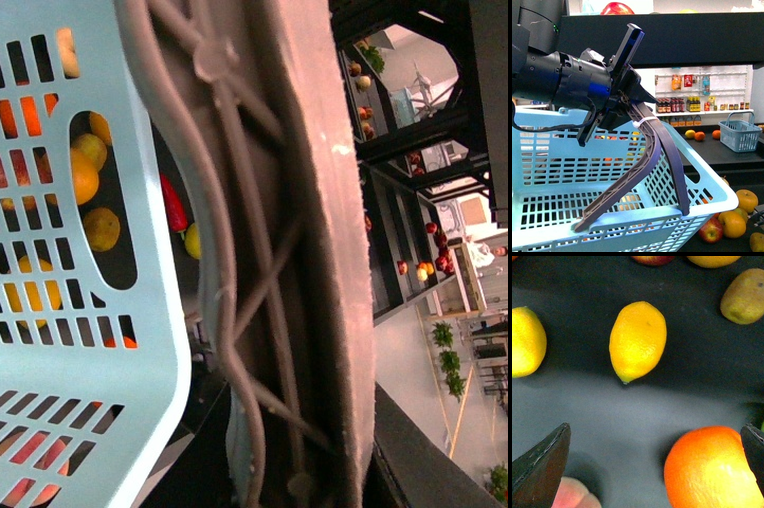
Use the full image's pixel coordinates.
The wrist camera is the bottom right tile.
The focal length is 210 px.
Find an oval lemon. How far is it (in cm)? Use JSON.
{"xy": [637, 340], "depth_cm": 20.5}
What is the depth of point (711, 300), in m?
0.281
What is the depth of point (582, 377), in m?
0.255
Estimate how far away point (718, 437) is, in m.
0.178
